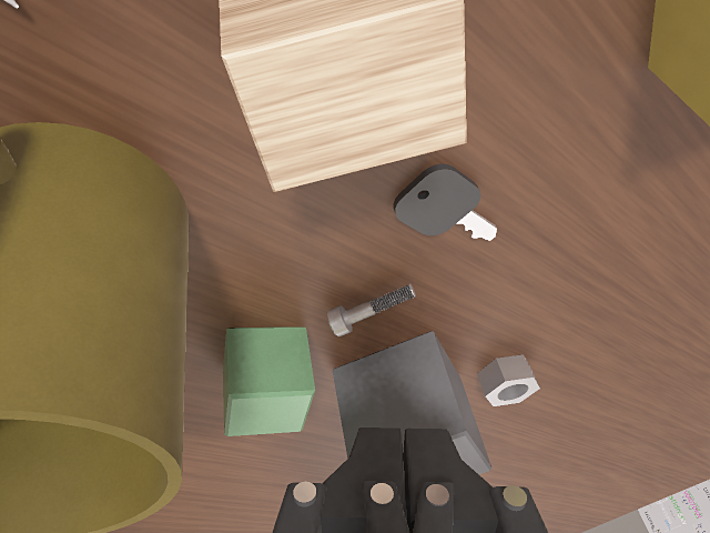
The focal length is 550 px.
### does the gripper's pointing line pass within 30 mm of the block near [345, 81]
Answer yes or no.
no

### After a 48 mm push forward along its pointing axis, is the end effector still shy of the block near [409, 395]? Answer yes or no.
yes

### Estimate the straight-line distance from the gripper tips to the nut near [505, 376]. Measure in millimetres. Digits only.
154

### how far left or right do the fingers have to go to be in line with the block near [266, 380]
Measure in millimetres. Digits only. Positive means right.
-45

### Tell me the distance from the viewpoint to the block near [266, 380]. Measure in millimetres. Digits only.
207

### Does the TCP fall short of the block near [345, 81] after 60 mm along its heading? Answer yes or no.
no

### how far r the fingers from the key near [443, 203]
Measure in millimetres. Digits only.
90

### Looking at the image, how far left or right of the fingertips is the mug near [89, 331], in millimetres? Digits only. Count right as positive.
-64

